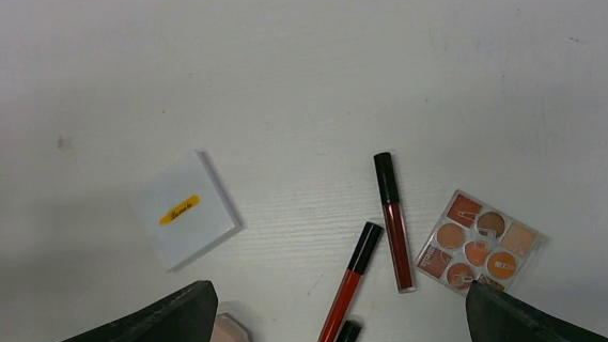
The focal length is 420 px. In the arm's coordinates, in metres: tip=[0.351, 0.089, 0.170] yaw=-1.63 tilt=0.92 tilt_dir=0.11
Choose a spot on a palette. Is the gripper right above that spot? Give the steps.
Palette: at (480, 242)
Going straight down, the gripper lands at: (391, 270)
Error right in the image ~ 0.063 m
Error up in the image ~ 0.020 m
Image right, in the arm's axes = (cos(yaw), sin(yaw)) = (cos(-1.63), sin(-1.63)) = (-0.059, -0.998)
Image up, in the arm's axes = (-sin(yaw), cos(yaw)) = (0.998, -0.059)
Move = error right * image right + error up * image up = 0.063 * (-0.059, -0.998) + 0.020 * (0.998, -0.059) = (0.016, -0.064) m
New position = tip + move = (0.351, 0.089) + (0.016, -0.064) = (0.367, 0.025) m
Distance to move = sqrt(0.016**2 + (-0.064)**2) = 0.066 m
Lined up (within 0.02 m)? 0.066 >= 0.02, so no
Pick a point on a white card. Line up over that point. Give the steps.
White card: at (187, 210)
Going straight down, the gripper lands at: (391, 270)
Error right in the image ~ -0.164 m
Error up in the image ~ 0.048 m
Image right, in the arm's axes = (cos(yaw), sin(yaw)) = (cos(-1.63), sin(-1.63)) = (-0.059, -0.998)
Image up, in the arm's axes = (-sin(yaw), cos(yaw)) = (0.998, -0.059)
Move = error right * image right + error up * image up = -0.164 * (-0.059, -0.998) + 0.048 * (0.998, -0.059) = (0.058, 0.161) m
New position = tip + move = (0.351, 0.089) + (0.058, 0.161) = (0.409, 0.250) m
Distance to move = sqrt(0.058**2 + 0.161**2) = 0.171 m
Lined up before the move (within 0.02 m)? 0.171 >= 0.02, so no
